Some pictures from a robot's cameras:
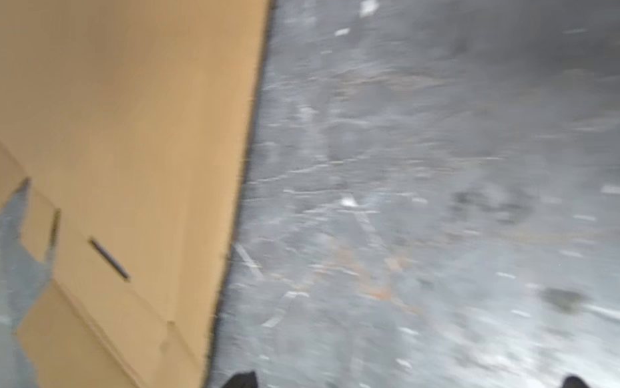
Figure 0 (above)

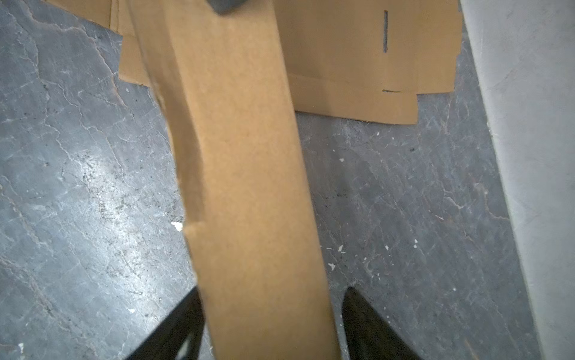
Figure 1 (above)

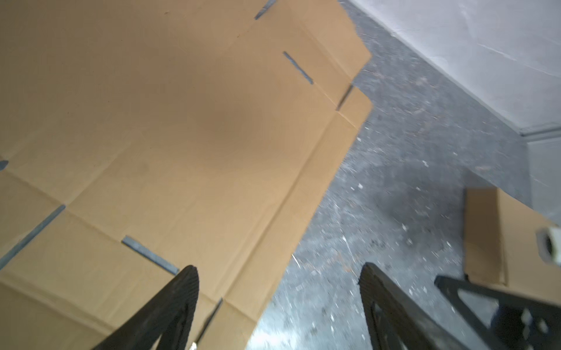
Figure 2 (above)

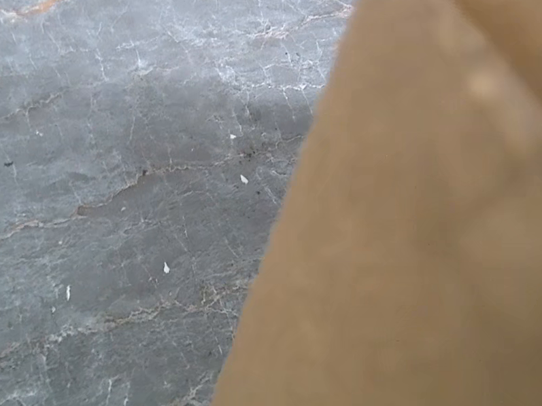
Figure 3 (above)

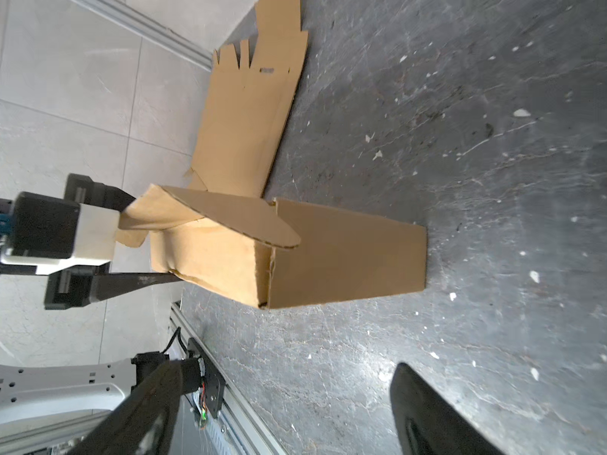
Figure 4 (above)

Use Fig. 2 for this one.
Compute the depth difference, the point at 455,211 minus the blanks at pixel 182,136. ~18.5 cm
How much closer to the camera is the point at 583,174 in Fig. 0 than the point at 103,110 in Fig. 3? 8.7 cm
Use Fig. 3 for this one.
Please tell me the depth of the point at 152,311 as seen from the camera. ~17.4 cm
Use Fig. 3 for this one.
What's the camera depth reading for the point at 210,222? ~20.3 cm
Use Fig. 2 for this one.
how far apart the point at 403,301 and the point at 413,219 ~34.1 cm
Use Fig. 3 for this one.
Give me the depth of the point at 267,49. ~27.1 cm
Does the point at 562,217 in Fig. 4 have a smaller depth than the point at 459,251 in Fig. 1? yes
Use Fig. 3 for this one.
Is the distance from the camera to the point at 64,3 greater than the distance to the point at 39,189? yes
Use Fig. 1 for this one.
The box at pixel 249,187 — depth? ~7.6 cm
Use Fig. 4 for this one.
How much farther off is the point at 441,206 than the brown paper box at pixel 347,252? ~7.0 cm
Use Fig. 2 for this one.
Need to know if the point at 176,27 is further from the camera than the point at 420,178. no
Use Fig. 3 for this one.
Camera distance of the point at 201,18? ~26.9 cm
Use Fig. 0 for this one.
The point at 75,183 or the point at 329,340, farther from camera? the point at 75,183
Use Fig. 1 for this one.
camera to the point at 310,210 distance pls ~8.4 cm
